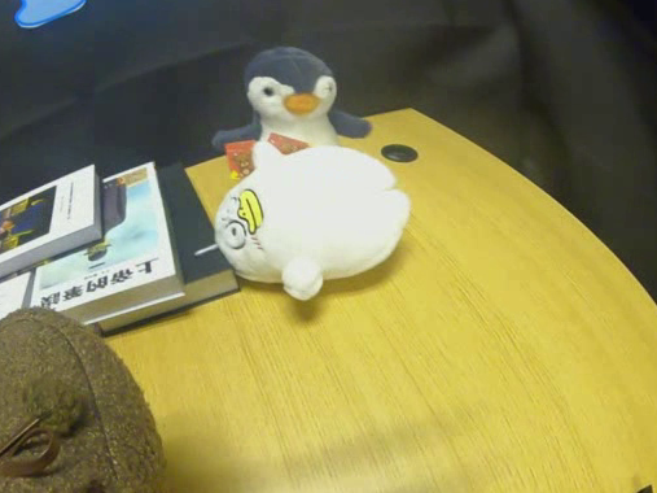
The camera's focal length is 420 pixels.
[request] Which is closer: the wooden table located at (449, 400), the brown woolly shoe located at (64, 439)? Reply in plain English.
[reply] The brown woolly shoe, I think.
[request] I'd like the distance from the camera to point (149, 253). Reply in plain English.
[reply] About 40.4 cm.
[request] Need depth of the grey penguin toy located at (290, 94) from the camera. Reply in plain English.
[reply] Somewhere near 44.3 cm.
[request] Looking at this photo, what's the depth of the white plush toy located at (311, 218)? Reply in plain English.
[reply] The depth is 39.7 cm.
[request] closest to cam between point (69, 126) and point (376, 225)? Reply in plain English.
[reply] That would be point (376, 225).
[request] For this image, is the camera closer to point (205, 160) or not, when compared with point (241, 256)?
[reply] no
[request] Give me the depth of point (51, 480). Reply in plain English.
[reply] Close to 9.4 cm.
[request] Looking at this photo, what's the depth of point (259, 304)? Reply in plain English.
[reply] Somewhere near 43.4 cm.
